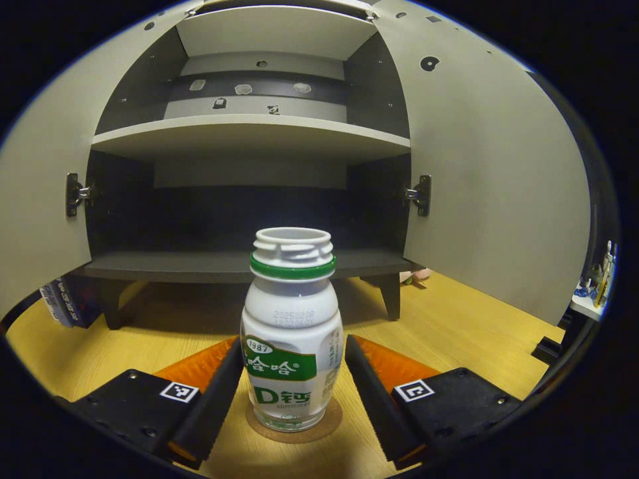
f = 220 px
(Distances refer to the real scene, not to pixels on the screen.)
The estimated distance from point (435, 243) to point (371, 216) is 178 millimetres.
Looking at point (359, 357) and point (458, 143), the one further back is point (458, 143).
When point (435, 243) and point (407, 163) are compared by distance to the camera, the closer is point (435, 243).
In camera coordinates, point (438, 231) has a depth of 236 millimetres.
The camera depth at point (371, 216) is 404 millimetres.
